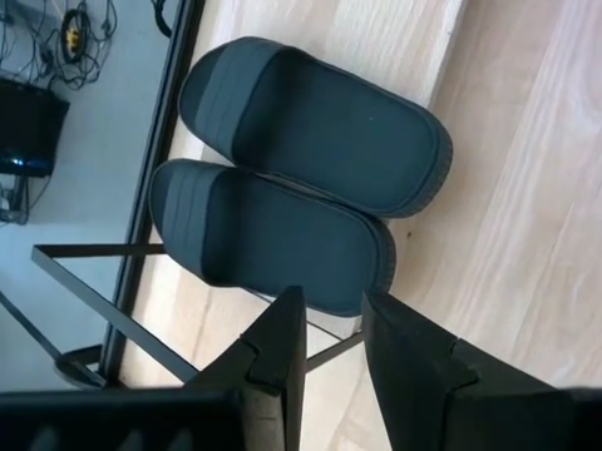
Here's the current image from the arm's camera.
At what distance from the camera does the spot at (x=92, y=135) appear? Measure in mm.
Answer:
2061
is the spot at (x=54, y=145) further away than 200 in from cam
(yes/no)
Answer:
no
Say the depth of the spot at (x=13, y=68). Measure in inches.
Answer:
89.0
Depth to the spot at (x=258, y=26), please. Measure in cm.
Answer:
35.4
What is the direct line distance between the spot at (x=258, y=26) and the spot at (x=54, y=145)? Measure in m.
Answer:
2.308
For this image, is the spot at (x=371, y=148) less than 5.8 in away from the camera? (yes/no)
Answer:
no
